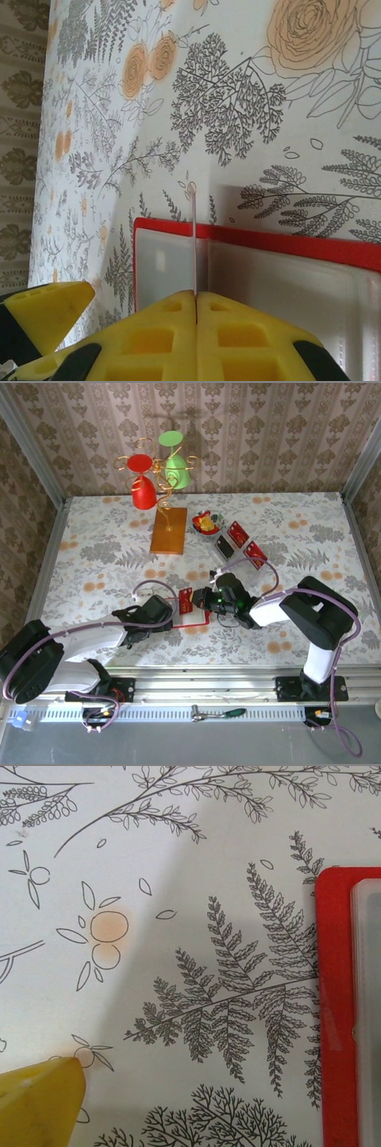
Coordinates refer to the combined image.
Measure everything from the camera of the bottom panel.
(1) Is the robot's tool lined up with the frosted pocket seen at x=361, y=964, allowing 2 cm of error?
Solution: no
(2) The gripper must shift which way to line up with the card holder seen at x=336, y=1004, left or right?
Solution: Going by the photo, right.
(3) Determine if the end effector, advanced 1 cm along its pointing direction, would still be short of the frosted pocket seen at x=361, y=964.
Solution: yes
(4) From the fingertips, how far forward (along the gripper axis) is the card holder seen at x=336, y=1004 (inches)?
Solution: Looks like 0.6 in.
